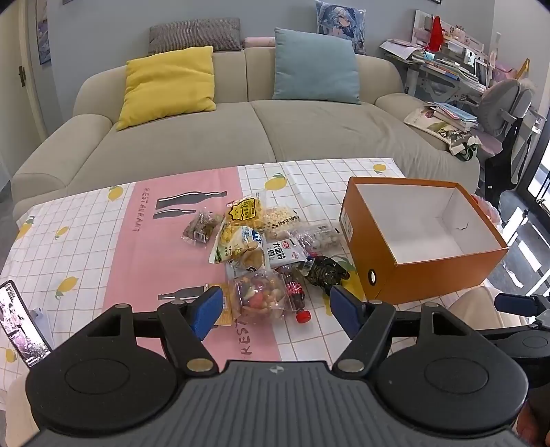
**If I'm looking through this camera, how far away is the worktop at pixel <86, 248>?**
457 millimeters

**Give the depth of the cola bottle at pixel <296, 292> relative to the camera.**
383 millimeters

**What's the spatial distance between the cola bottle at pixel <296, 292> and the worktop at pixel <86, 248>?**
465 millimeters

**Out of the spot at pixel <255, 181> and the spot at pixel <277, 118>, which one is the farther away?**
the spot at pixel <277, 118>

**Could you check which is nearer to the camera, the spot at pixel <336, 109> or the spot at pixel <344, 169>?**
the spot at pixel <344, 169>

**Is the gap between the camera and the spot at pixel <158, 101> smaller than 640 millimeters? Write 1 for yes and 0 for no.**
0

